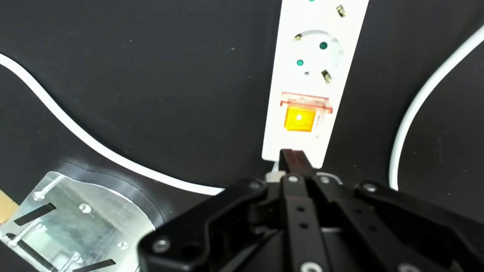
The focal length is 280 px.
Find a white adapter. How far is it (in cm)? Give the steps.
Location: (320, 23)
Endpoints: (272, 73), (345, 84)
Size in the image = √((345 − 272)² + (84 − 73)²) = 74 px
Physical size ≈ 5.0 cm
Distance = focal length × physical size ÷ size in the image = 280 × 5.0 ÷ 74 = 18.9 cm
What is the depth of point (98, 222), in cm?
34.9
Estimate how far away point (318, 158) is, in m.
0.21
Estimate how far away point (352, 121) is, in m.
0.24
